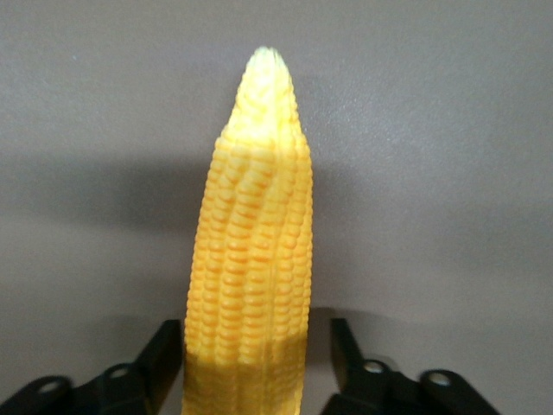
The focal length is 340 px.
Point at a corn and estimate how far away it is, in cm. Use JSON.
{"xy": [251, 242], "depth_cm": 11.4}
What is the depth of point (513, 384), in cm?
15.9
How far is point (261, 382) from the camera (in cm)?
12.0
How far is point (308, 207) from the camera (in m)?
0.124
